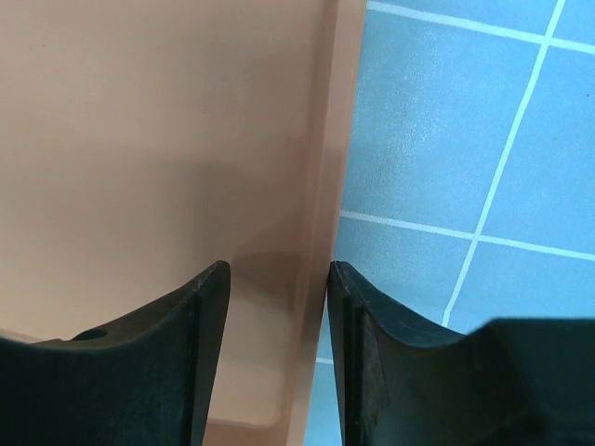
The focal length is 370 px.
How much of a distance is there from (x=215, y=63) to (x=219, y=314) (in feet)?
0.303

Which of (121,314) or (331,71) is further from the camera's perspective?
(121,314)

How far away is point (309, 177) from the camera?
0.500 ft

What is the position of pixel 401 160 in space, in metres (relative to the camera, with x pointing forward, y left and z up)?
(0.155, -0.044, 0.028)

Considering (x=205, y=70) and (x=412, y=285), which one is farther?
(x=412, y=285)

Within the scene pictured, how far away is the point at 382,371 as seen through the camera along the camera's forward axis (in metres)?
0.069

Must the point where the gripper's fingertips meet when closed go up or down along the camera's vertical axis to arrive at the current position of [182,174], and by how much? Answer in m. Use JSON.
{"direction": "up", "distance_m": 0.038}

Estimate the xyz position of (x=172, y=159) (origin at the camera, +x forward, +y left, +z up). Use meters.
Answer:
(0.148, 0.051, 0.027)

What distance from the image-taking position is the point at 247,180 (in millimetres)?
152

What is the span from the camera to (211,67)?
0.136 metres

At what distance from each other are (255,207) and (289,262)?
29mm

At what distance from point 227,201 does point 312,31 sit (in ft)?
0.241

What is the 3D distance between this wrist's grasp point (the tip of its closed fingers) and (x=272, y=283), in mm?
21

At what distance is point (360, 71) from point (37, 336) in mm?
191

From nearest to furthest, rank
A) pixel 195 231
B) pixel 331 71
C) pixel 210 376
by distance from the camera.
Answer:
pixel 210 376, pixel 331 71, pixel 195 231

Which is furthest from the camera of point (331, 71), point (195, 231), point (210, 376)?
point (195, 231)

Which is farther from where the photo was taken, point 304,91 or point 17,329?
point 17,329

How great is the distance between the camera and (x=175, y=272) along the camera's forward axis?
165 millimetres

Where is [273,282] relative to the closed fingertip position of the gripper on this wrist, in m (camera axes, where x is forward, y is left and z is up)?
(0.019, 0.003, -0.009)

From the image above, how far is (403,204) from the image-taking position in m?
0.162

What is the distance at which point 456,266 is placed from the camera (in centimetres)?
17.2

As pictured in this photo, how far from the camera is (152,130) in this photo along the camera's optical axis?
0.143m

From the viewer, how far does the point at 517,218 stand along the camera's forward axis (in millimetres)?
163

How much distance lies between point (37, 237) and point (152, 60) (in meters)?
0.092

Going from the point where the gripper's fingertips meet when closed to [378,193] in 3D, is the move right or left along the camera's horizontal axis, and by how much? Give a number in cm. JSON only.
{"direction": "right", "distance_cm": 4.3}

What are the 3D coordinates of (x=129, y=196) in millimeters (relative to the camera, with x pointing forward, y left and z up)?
(152, 71, 13)

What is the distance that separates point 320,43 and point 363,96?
0.088 ft
